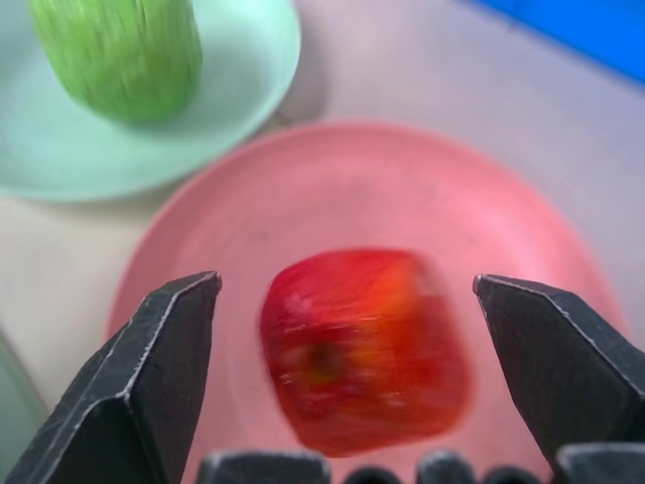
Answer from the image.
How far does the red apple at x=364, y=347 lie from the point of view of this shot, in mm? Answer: About 97 mm
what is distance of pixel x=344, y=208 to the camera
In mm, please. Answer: About 190 mm
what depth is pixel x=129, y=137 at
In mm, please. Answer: About 188 mm
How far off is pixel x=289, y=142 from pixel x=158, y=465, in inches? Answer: About 6.0 in
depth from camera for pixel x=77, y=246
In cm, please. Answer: About 17.4 cm
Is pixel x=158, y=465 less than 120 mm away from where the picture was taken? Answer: Yes
